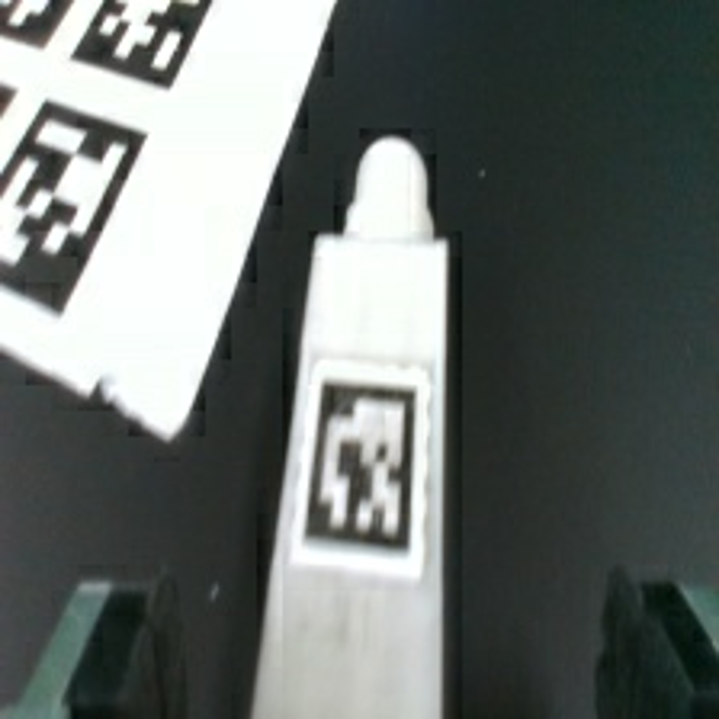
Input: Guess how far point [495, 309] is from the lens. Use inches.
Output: Close to 5.7in.
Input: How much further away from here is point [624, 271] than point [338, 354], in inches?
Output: It's 1.6in deeper.
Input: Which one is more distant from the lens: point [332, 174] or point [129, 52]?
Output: Point [129, 52], I'd say.
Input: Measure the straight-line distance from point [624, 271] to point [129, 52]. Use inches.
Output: Around 7.3in.
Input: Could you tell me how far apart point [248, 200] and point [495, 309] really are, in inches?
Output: 3.2in
